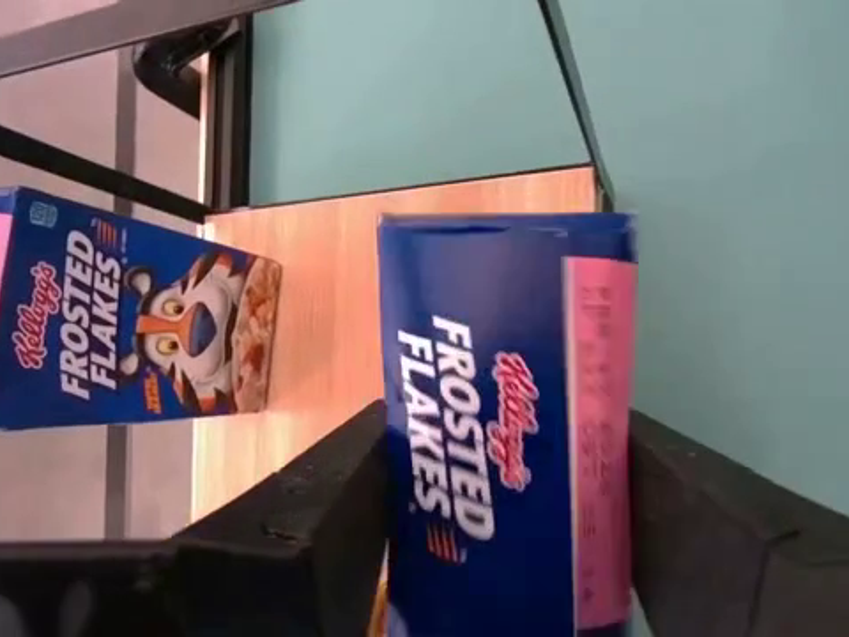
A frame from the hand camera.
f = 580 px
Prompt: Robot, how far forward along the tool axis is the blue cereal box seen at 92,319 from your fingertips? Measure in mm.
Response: 81

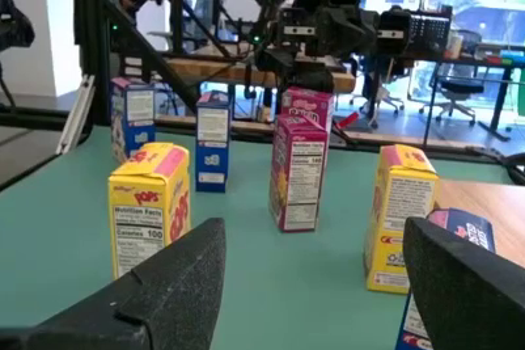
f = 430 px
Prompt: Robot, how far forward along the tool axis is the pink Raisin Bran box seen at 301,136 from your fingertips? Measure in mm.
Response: 334

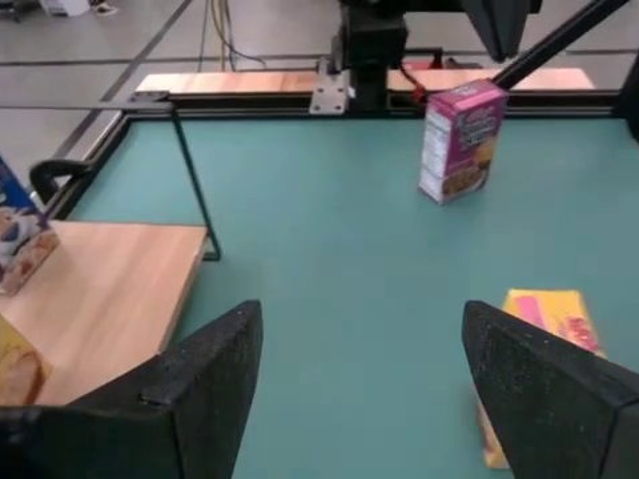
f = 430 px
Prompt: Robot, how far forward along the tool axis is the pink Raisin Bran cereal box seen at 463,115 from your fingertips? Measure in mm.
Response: 351

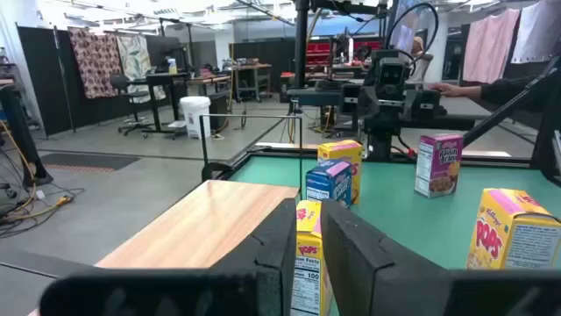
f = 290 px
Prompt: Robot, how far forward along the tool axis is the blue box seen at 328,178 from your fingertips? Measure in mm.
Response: 256

